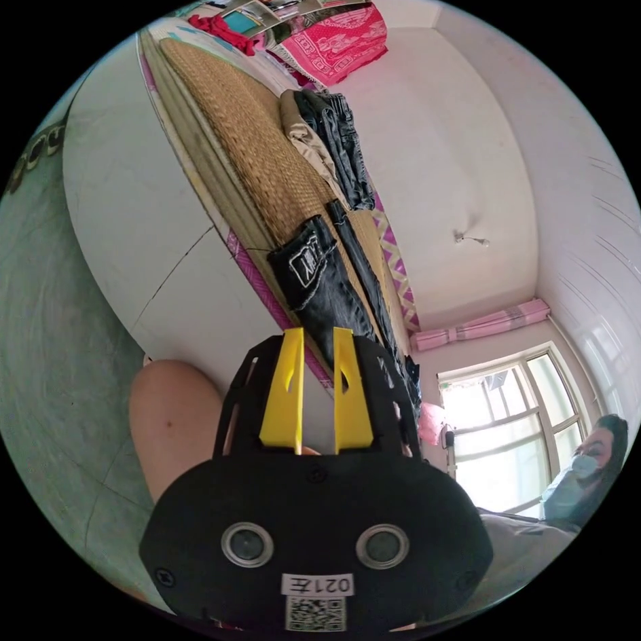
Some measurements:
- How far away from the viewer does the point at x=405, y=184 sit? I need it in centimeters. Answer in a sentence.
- The point at x=405, y=184 is at a depth of 171.3 cm.
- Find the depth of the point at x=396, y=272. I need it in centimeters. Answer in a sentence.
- The camera is separated from the point at x=396, y=272 by 235.1 cm.
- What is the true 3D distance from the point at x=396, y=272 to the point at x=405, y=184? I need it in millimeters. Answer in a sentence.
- The real-world distance between the point at x=396, y=272 and the point at x=405, y=184 is approximately 1107 mm.
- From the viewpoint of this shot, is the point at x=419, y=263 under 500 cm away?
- Yes
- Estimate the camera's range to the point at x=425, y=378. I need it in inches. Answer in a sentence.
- The range from the camera to the point at x=425, y=378 is 86.3 in.
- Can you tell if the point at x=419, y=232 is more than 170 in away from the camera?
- No
